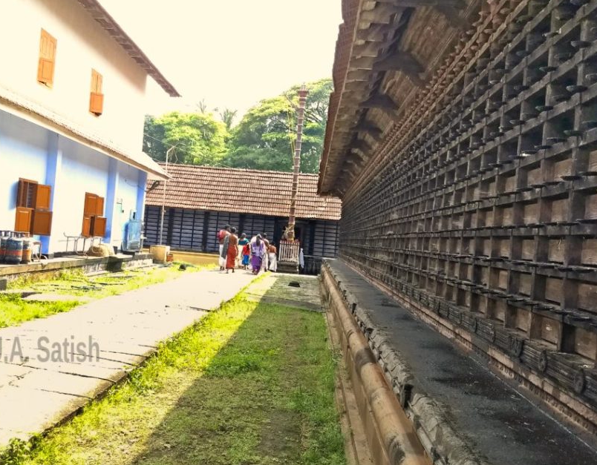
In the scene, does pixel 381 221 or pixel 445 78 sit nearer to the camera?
pixel 445 78

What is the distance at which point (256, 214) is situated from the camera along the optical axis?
23.7 m

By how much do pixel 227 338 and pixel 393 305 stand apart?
8.23 ft

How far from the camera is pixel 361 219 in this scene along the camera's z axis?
34.0 feet

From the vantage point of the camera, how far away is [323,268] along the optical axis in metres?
14.9

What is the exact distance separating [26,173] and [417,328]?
9.98m

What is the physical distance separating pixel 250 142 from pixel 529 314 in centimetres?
3634

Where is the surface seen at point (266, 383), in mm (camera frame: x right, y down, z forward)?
(-298, 1412, 4839)

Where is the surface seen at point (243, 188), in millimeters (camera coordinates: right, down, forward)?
(-2647, -2124, 24520)

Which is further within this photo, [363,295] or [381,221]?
[381,221]

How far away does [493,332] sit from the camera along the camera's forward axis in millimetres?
2581

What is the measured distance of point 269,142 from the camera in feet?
121

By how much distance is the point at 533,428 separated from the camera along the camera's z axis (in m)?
1.96

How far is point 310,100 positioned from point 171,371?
35.2 meters

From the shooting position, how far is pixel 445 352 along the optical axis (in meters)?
3.12

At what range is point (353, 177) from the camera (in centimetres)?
1224

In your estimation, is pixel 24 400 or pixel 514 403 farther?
pixel 24 400

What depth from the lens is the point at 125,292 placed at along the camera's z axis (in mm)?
10016

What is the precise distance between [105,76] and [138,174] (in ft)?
15.2

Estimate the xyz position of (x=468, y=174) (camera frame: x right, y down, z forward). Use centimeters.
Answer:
(107, -37, 331)

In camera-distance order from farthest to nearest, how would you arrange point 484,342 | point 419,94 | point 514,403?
point 419,94
point 484,342
point 514,403

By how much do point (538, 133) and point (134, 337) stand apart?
4960 mm

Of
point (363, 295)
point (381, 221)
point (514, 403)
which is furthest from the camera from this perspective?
point (381, 221)
